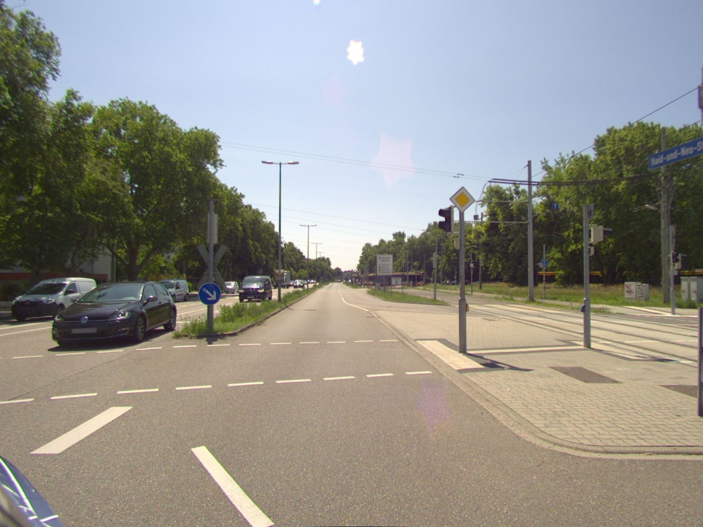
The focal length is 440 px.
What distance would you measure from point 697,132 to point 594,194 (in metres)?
50.1

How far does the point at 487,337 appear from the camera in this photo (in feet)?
39.5

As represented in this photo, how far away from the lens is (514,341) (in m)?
11.5

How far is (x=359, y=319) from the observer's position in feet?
57.1

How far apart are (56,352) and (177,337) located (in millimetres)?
2692

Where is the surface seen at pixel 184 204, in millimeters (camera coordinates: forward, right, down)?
(45047, -16951, -5857)

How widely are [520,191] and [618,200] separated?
412 inches

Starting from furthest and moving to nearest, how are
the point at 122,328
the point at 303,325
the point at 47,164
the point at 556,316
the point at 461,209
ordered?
the point at 47,164 → the point at 556,316 → the point at 303,325 → the point at 122,328 → the point at 461,209

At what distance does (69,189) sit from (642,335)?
105 ft

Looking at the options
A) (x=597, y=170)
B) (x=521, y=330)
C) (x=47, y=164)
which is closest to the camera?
(x=521, y=330)

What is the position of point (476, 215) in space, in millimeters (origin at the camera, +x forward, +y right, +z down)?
(28246, 8082, -3000)

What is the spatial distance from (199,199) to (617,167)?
4396cm

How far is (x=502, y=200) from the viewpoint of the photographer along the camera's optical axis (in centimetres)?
5200

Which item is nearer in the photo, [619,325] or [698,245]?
[619,325]

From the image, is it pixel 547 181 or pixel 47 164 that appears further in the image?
pixel 547 181

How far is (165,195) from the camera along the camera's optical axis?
4568 cm

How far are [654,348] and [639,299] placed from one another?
2001cm

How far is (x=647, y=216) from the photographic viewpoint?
43.7 metres

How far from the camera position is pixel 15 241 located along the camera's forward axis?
94.8 ft

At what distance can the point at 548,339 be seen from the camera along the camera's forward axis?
38.7 ft

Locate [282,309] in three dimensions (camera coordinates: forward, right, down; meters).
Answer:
(22.37, -3.49, 2.29)

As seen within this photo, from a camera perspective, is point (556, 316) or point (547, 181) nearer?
point (556, 316)

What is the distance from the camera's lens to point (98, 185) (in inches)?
1236
